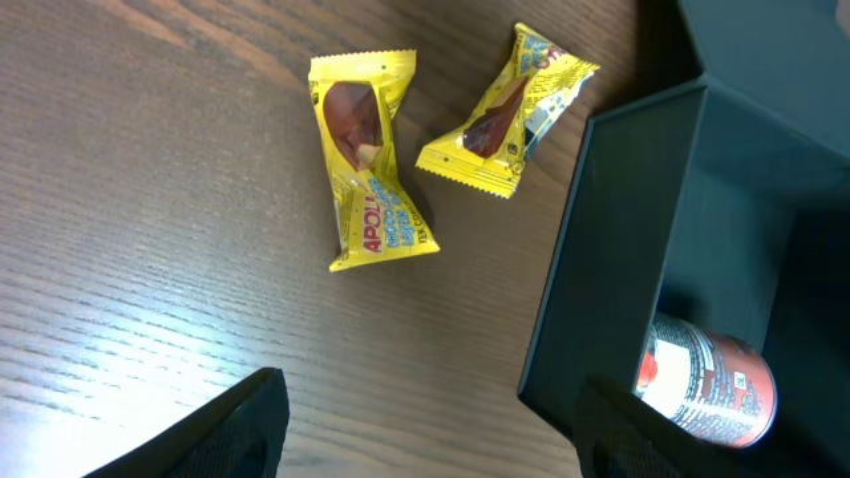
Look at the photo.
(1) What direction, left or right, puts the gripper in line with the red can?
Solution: right
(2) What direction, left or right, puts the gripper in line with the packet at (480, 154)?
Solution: right
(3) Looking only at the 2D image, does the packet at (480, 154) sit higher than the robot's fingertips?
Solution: Yes
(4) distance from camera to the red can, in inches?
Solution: 8.5
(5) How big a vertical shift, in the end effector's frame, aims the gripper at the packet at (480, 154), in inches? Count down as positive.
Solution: -0.6
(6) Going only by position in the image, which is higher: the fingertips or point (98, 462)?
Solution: The fingertips
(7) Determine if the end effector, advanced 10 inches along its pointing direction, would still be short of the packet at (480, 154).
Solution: No
